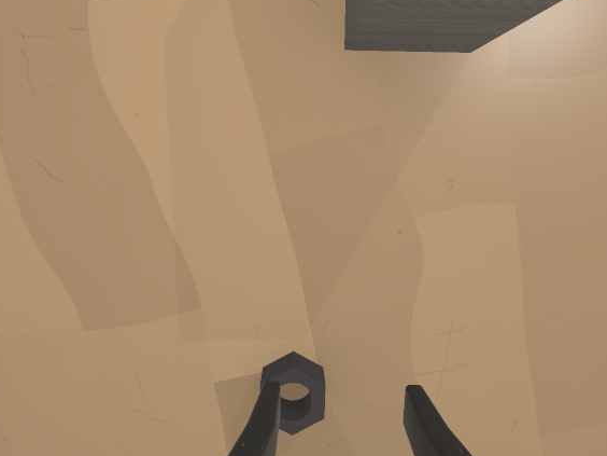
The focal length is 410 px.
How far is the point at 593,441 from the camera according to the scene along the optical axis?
7.21 inches

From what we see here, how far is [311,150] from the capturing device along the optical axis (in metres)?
0.157

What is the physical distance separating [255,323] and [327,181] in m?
0.066

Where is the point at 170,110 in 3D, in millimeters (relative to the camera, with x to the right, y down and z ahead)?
(-50, -44, 154)

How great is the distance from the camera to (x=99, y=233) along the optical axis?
0.162m

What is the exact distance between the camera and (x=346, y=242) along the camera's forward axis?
164 mm

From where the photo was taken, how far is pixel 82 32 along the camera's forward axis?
0.149m

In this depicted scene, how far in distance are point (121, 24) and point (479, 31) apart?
123 mm

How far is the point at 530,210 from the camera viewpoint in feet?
0.535

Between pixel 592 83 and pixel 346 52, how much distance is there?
0.316ft

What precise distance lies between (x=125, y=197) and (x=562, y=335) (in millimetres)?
190

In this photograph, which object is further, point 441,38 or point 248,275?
point 248,275

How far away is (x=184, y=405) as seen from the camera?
6.93 inches

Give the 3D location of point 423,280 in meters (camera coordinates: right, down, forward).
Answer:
(0.050, 0.022, 0.168)

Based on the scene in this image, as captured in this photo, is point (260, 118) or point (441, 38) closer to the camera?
point (441, 38)

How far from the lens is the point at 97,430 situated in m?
0.178

